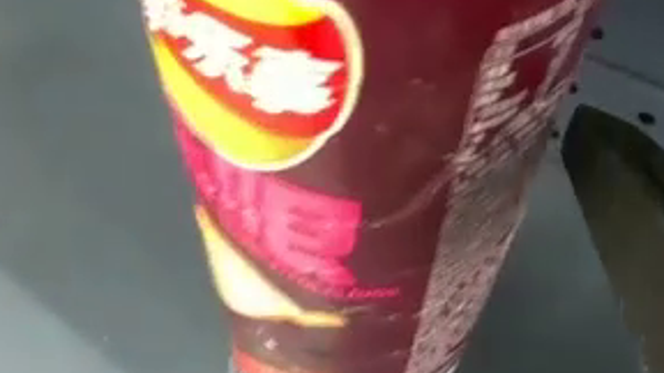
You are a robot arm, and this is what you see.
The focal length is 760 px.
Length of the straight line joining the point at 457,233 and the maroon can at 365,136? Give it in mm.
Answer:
33
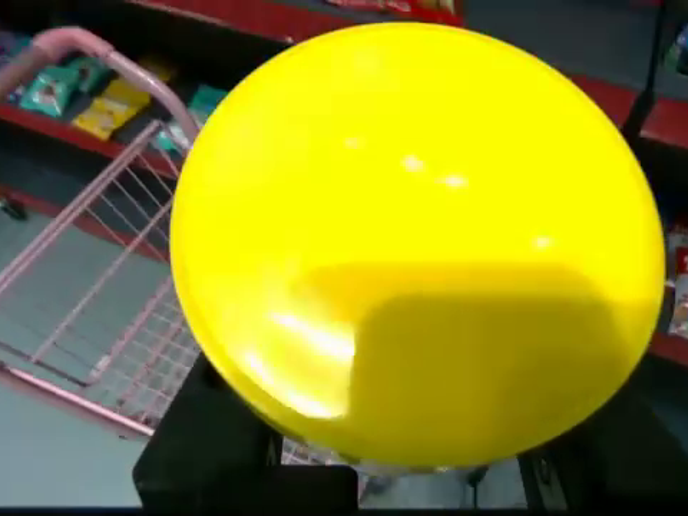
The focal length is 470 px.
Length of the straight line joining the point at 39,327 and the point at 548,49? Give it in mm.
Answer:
1500
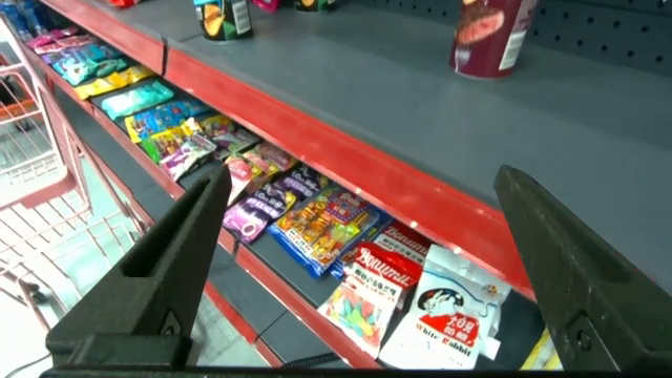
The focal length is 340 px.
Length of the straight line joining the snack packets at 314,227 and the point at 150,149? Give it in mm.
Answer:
559
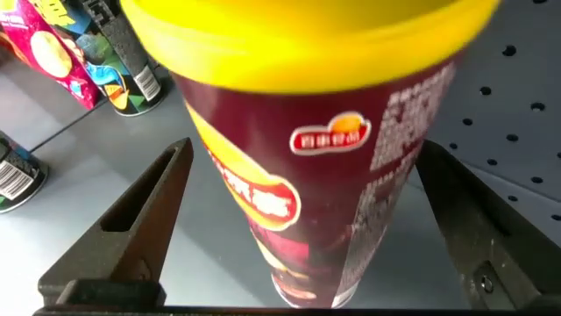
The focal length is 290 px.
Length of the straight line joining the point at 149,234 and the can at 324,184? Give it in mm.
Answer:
56
